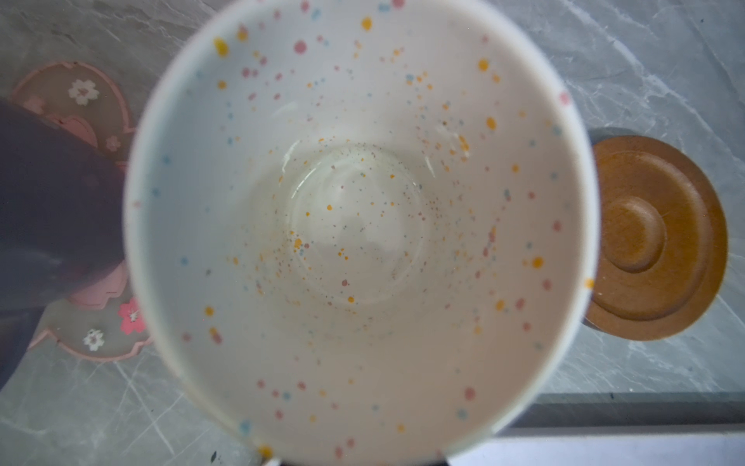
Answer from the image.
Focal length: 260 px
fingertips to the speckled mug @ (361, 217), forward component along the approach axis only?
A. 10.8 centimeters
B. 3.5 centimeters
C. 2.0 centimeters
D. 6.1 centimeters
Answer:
D
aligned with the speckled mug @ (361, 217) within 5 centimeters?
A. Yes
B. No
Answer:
A
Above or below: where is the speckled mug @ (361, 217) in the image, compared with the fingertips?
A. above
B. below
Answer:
A
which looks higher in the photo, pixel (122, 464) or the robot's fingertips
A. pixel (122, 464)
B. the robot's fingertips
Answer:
B
